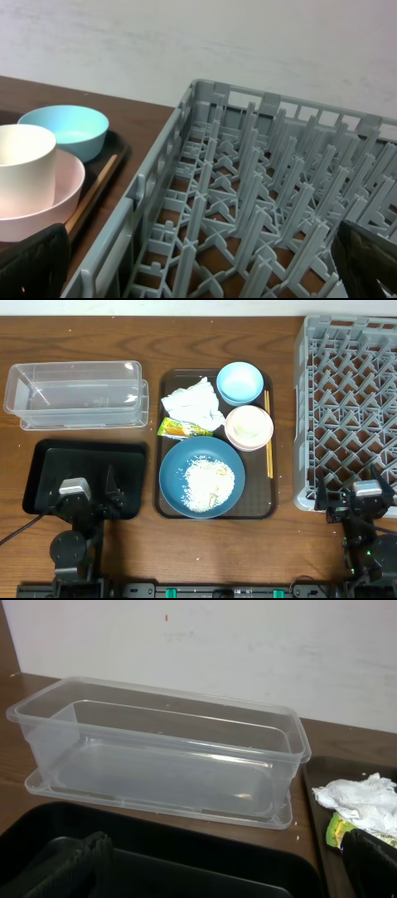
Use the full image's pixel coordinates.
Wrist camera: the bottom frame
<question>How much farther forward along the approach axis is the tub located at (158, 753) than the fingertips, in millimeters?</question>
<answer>The tub located at (158, 753) is 186 mm ahead.</answer>
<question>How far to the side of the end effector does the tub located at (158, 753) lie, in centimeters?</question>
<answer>My estimate is 7.3 cm to the left.</answer>
